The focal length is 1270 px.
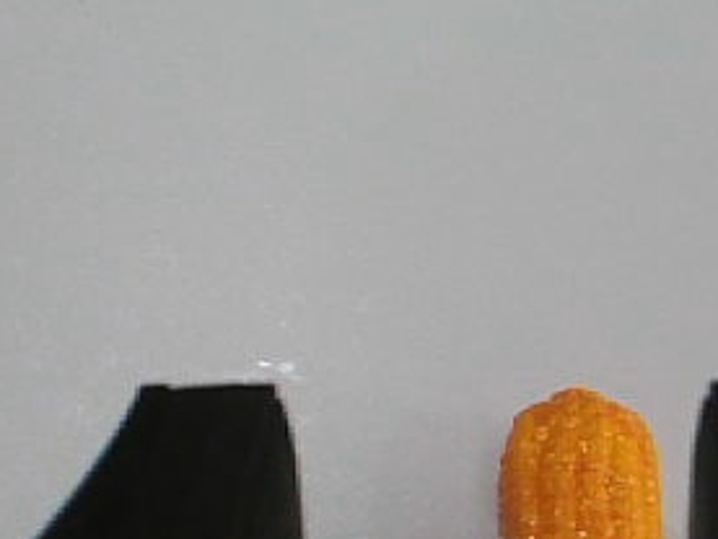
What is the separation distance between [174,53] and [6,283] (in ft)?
0.428

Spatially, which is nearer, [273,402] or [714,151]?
[273,402]

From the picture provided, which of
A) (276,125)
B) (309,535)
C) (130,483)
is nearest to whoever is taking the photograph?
(130,483)

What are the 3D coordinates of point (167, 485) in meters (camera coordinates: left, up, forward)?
(0.014, -0.016, 0.100)

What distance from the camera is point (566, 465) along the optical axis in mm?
356

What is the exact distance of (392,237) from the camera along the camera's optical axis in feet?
1.545

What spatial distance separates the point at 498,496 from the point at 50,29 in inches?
12.41

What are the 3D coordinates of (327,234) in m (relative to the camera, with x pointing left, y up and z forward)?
(0.011, 0.013, 0.476)

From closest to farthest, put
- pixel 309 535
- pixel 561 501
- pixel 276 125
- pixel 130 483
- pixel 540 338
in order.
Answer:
1. pixel 130 483
2. pixel 561 501
3. pixel 309 535
4. pixel 540 338
5. pixel 276 125

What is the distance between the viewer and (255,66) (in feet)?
1.770

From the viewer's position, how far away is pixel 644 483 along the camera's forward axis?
0.354 m

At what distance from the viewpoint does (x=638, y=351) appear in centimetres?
42.8

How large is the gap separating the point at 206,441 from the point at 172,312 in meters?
0.360

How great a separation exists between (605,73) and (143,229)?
0.194 m

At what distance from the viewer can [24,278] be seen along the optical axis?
0.479 m

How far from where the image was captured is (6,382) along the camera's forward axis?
0.450 m

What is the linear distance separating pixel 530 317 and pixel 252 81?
6.62 inches

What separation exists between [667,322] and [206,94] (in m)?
0.216

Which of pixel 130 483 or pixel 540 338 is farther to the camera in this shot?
pixel 540 338

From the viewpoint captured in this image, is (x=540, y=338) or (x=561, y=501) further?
(x=540, y=338)

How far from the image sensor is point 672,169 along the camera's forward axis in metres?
0.476

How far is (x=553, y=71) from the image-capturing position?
1.700 ft

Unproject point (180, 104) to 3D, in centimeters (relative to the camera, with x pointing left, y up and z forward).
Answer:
(7.4, 6.8, 52.9)
